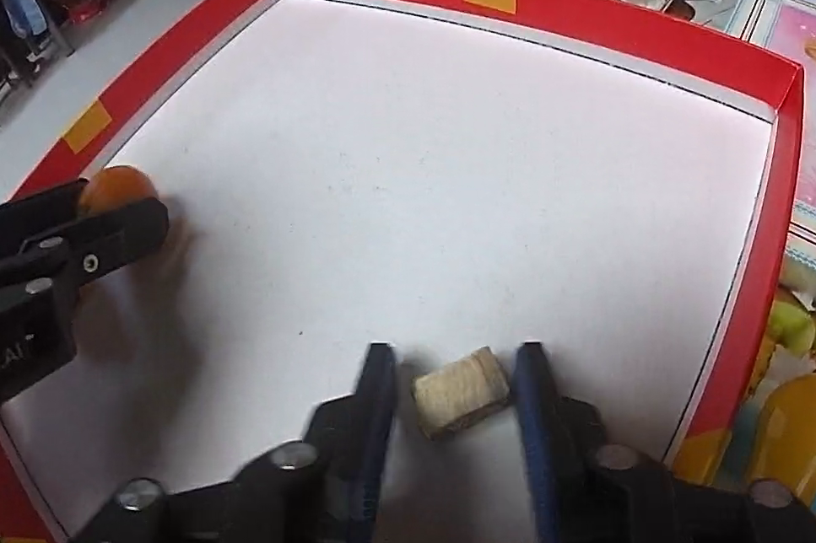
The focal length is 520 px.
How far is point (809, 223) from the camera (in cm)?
14.0
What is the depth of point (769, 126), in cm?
15.8
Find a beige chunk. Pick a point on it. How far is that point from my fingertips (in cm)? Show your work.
Where the fingertips would meet: at (455, 373), depth ≈ 12.9 cm
Beige chunk: at (464, 390), depth ≈ 11.1 cm
Forward = object depth - fingertip depth = 11.1 - 12.9 = -1.8 cm
Right of the fingertips ≈ 0.2 cm
Down from the fingertips ≈ -0.1 cm
Straight-line distance = √(forward² + right² + down²) = √((-1.8)² + 0.2² + (-0.1)²) = 1.8 cm
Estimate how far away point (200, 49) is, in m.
0.229
